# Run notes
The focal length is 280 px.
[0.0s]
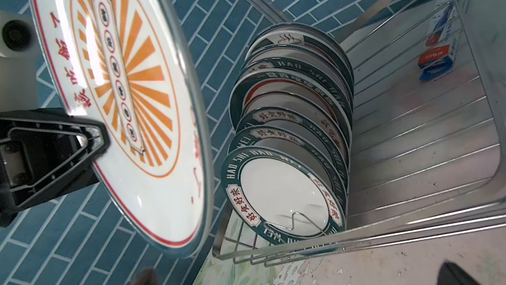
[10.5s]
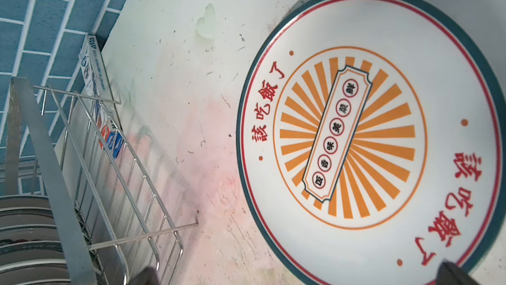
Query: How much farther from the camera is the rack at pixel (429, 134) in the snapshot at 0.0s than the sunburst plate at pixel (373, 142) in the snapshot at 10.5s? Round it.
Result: 8 in
